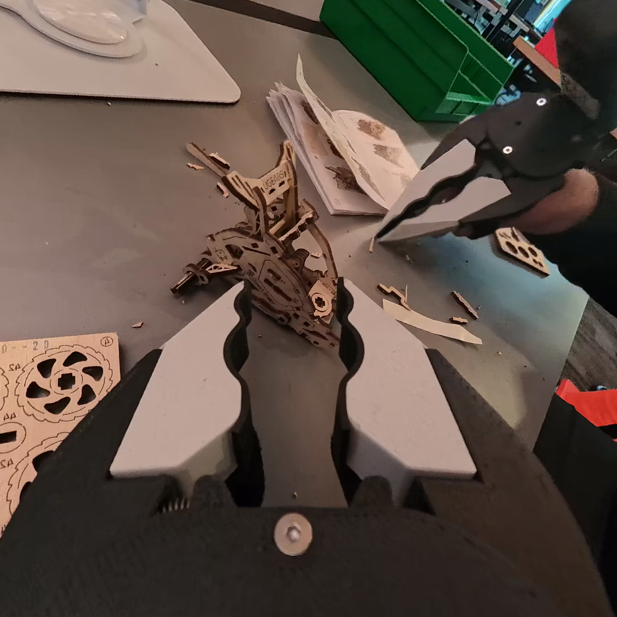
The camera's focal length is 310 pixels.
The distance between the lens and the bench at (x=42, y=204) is 16.4 centimetres.
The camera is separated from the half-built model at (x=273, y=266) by 16.3 centimetres.
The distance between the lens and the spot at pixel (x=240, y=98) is 31.1 centimetres.
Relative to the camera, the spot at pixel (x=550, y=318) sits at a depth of 37.4 centimetres.
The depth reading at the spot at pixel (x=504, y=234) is 42.6 centimetres.
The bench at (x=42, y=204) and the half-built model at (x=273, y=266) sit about 12.9 centimetres from each other.
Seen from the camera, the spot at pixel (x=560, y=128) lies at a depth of 24.4 centimetres.
